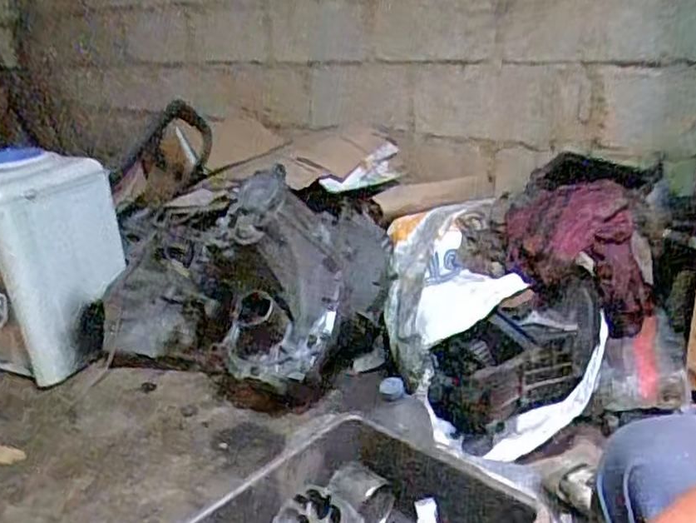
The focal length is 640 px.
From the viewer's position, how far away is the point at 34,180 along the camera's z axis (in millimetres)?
1321

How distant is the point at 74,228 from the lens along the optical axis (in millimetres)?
1406

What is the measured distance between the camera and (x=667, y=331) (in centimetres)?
129.5

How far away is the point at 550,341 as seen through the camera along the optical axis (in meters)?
1.163

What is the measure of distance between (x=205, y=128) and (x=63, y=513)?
41.06 inches

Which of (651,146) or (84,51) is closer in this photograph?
(651,146)

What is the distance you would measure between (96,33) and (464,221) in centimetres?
106.7

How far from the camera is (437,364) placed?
1.123 metres

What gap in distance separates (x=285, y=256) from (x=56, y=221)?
0.539m

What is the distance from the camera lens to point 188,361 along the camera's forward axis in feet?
4.671

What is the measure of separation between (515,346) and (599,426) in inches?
9.48

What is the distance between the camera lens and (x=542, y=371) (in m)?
1.179

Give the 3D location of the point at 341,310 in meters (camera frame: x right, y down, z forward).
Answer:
(-0.014, 0.100, 1.309)

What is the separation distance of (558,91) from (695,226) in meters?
0.557

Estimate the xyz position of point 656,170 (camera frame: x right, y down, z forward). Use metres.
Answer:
(0.676, -0.200, 1.399)

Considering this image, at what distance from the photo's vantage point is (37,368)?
4.722 ft

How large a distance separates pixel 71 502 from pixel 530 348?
2.803ft

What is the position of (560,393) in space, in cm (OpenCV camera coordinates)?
(39.9, 24.7, 119.7)

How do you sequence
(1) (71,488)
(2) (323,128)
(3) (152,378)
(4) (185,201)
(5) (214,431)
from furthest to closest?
(2) (323,128)
(4) (185,201)
(3) (152,378)
(5) (214,431)
(1) (71,488)

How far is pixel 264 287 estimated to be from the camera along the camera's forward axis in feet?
4.034

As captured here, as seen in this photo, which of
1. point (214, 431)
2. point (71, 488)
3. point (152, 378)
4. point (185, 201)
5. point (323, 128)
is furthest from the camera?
point (323, 128)

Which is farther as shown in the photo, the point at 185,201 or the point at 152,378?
the point at 185,201

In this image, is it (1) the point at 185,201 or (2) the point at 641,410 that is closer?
(2) the point at 641,410
